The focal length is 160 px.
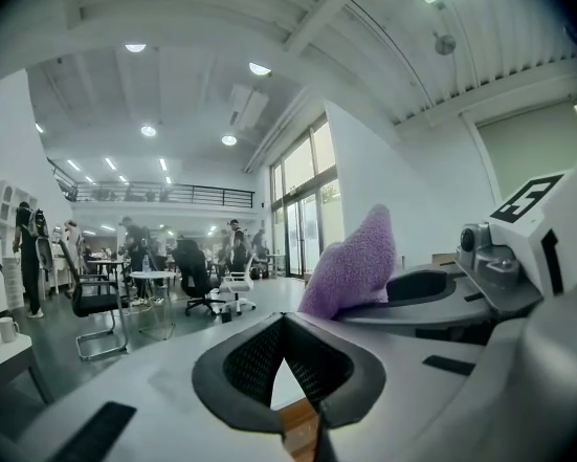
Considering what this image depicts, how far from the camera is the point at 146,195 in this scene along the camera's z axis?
4.404 m

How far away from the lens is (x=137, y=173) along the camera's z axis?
13.665 ft

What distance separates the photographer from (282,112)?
13.175 ft

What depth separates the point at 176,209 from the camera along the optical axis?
4.857m

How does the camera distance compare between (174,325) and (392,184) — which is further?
(392,184)

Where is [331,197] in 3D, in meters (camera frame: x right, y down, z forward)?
(0.980, -0.765, 3.522)

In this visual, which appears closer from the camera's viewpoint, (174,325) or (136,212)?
(174,325)

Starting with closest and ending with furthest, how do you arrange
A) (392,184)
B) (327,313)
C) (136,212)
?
(327,313) → (392,184) → (136,212)

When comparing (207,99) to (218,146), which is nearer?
(207,99)

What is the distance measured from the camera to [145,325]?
4.022 feet

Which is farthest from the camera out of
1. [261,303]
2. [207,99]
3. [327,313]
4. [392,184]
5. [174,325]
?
[207,99]

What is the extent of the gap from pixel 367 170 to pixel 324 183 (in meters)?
1.338

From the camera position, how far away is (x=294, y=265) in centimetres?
451.0

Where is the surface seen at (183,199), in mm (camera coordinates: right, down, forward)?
(-3866, -1194, 5117)

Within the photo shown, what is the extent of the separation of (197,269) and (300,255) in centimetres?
294.3

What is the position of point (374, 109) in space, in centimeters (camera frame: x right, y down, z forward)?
(106.0, -147.9, 153.7)

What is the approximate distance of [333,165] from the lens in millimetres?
3416

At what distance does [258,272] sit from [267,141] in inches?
168.12

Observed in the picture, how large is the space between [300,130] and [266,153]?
5.140 ft

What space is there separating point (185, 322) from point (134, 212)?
5.189m

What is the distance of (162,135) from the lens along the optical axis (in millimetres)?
4031

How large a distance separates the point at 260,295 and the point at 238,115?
4.594 meters

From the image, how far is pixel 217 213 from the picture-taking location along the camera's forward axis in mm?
5584
